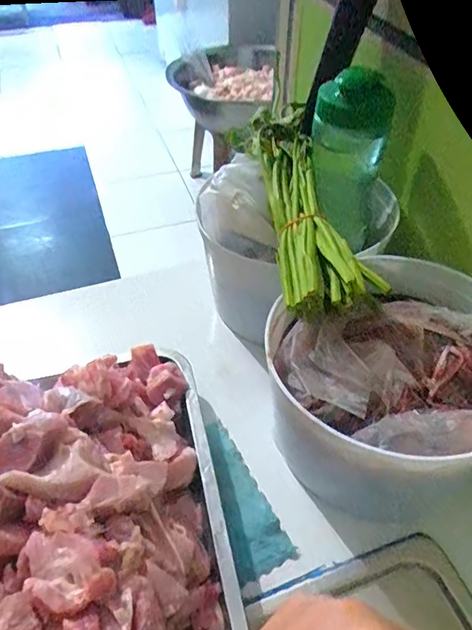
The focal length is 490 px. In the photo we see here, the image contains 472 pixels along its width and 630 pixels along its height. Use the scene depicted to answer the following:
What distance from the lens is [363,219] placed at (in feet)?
1.70

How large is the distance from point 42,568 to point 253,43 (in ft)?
6.90

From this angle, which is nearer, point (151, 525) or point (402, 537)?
point (151, 525)

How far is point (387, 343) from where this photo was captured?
1.291ft

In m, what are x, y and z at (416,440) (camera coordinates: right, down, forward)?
(0.123, 0.085, 0.333)

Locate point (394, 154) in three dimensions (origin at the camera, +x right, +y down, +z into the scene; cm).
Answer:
(15.8, -16.0, 48.9)

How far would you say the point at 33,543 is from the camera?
0.992 ft

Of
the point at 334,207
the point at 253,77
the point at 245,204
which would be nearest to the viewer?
the point at 245,204

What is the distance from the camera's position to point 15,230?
6.483 feet

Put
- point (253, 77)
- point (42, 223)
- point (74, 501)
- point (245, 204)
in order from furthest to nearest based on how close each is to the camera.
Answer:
1. point (42, 223)
2. point (253, 77)
3. point (245, 204)
4. point (74, 501)

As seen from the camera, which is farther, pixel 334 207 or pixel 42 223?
pixel 42 223

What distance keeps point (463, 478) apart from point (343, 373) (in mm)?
162

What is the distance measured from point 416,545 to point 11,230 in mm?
1974

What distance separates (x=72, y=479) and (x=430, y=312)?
313mm

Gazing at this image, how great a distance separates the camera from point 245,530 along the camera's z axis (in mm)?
414

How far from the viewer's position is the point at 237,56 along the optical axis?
1.95 m

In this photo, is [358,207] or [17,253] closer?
[358,207]

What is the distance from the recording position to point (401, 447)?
332mm

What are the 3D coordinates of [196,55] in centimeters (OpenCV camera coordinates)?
(-13.8, -90.0, 170.3)

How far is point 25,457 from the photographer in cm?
32.1

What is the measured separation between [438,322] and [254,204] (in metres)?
0.20

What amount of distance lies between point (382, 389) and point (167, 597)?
20.8 centimetres

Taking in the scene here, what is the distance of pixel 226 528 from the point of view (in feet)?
1.27
